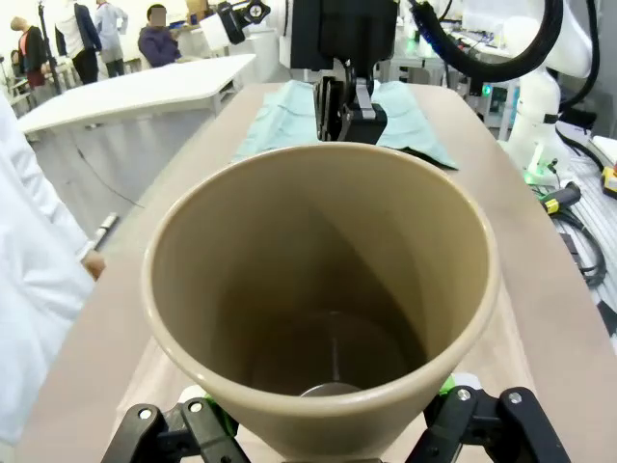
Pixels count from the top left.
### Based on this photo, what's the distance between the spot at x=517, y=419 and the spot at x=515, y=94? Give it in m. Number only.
2.65

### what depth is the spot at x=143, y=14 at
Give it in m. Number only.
3.79

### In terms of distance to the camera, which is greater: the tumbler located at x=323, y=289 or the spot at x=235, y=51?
spot at x=235, y=51

